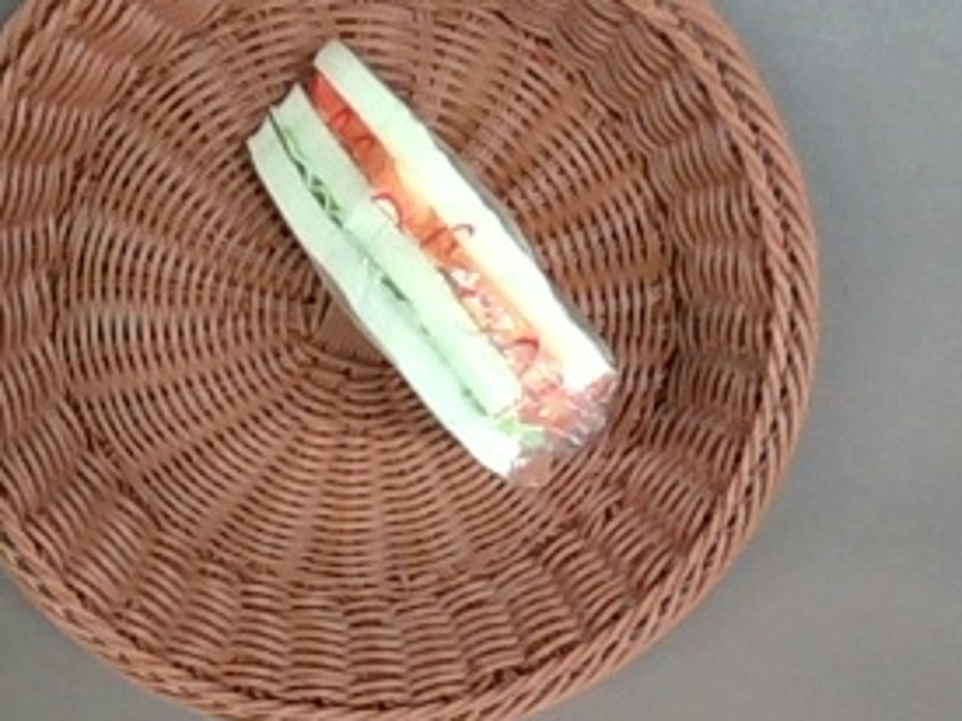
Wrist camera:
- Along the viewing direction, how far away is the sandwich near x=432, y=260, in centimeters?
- 38.9 cm
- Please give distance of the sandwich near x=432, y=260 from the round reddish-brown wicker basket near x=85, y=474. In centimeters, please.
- 17.1 cm
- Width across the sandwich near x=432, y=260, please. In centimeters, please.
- 5.1 cm
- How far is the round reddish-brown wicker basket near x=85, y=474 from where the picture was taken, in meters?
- 0.494 m
